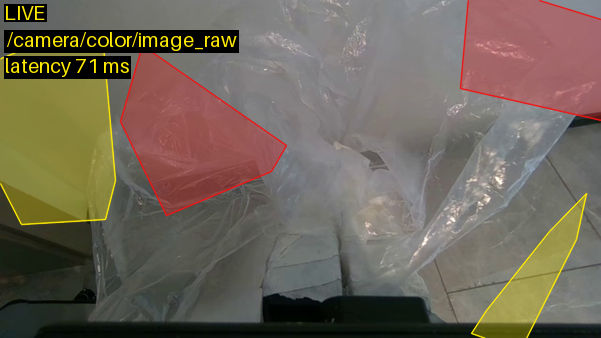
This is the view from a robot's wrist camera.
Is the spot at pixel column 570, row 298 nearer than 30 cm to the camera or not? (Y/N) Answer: N
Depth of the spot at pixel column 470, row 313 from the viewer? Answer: From the viewpoint of this photo, the spot at pixel column 470, row 313 is 62.6 cm away.
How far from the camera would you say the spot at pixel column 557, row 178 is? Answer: The image puts the spot at pixel column 557, row 178 at a depth of 76.8 cm.
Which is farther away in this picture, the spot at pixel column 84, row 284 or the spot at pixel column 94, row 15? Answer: Between the spot at pixel column 84, row 284 and the spot at pixel column 94, row 15, the more distant from the lens is the spot at pixel column 84, row 284.
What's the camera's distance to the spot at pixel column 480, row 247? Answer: From the viewpoint of this photo, the spot at pixel column 480, row 247 is 69.1 cm away.
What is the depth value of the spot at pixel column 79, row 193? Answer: Along the camera's viewing axis, the spot at pixel column 79, row 193 is 72.3 cm out.
